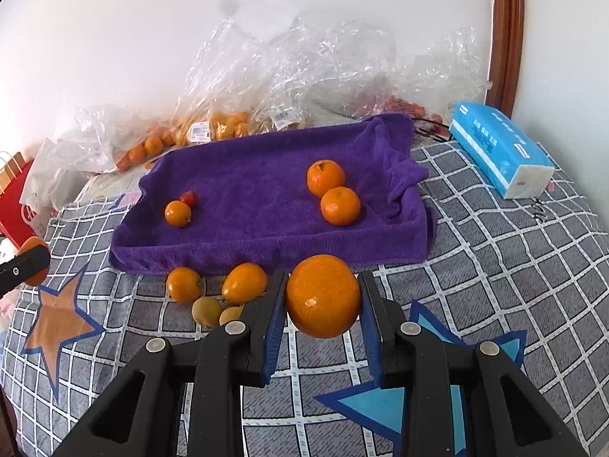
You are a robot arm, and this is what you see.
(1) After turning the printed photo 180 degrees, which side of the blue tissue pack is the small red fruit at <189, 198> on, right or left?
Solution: right
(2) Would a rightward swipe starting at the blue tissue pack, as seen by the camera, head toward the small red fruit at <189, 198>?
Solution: no
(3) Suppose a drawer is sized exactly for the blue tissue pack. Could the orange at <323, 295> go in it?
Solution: yes
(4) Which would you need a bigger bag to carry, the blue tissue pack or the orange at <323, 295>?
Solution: the blue tissue pack
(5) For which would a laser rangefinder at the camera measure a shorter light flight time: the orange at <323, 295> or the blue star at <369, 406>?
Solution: the orange
